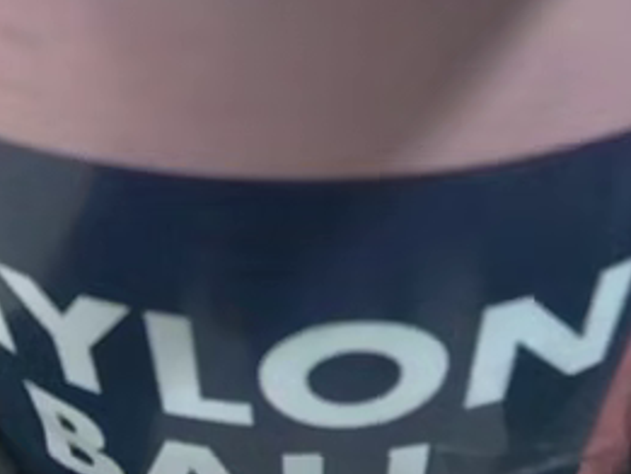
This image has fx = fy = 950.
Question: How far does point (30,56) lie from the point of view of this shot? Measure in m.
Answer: 0.042

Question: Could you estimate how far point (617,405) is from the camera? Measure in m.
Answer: 0.058

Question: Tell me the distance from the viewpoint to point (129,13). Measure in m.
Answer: 0.039

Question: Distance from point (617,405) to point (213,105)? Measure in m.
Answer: 0.032

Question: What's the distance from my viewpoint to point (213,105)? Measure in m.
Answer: 0.042

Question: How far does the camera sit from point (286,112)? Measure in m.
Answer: 0.042

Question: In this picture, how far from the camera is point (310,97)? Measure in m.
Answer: 0.042

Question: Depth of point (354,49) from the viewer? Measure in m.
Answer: 0.040

